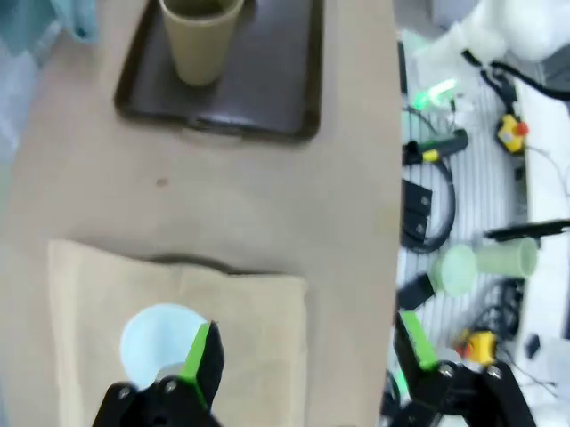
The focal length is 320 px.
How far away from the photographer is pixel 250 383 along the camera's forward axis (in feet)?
1.295

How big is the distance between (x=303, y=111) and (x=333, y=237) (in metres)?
0.189

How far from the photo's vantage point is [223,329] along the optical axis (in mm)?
396

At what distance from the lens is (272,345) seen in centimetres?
40.4

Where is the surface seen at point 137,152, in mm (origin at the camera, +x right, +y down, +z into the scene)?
(-197, -89, 398)

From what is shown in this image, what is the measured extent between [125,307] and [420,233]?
1.891ft

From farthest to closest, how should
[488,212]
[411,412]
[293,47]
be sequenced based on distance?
[488,212], [293,47], [411,412]

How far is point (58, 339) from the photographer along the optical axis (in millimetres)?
341

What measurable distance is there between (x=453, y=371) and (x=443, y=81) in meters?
0.749

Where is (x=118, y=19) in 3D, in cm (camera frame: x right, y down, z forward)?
(-26.7, -32.0, 40.0)

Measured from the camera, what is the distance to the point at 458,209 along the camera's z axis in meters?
0.715

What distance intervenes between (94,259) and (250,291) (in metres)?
0.202

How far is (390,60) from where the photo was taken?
523mm

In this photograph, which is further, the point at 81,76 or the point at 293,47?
the point at 293,47

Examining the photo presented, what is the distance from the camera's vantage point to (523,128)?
70.6cm

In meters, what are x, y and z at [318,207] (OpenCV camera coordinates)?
(0.048, -0.016, 0.457)

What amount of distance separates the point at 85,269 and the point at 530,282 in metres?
0.978

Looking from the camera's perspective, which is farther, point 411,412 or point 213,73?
point 213,73

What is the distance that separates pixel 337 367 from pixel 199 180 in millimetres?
332

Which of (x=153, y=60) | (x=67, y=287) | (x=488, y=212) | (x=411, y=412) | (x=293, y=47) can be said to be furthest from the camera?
(x=488, y=212)

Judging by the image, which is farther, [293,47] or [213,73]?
[293,47]

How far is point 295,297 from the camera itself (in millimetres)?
411

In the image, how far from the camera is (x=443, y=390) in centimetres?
7.9
